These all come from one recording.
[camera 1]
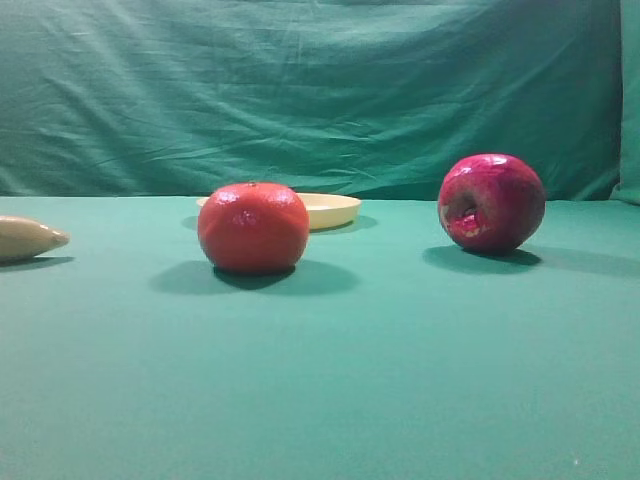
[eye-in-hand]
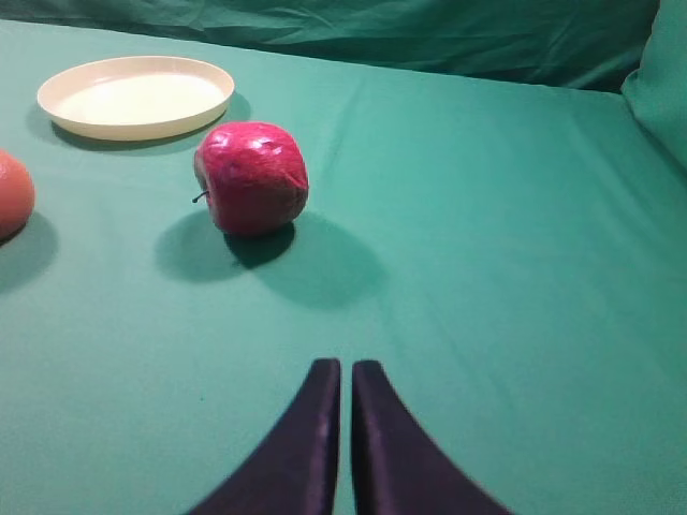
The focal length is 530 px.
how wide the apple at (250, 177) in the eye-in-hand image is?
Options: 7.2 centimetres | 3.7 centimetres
7.2 centimetres
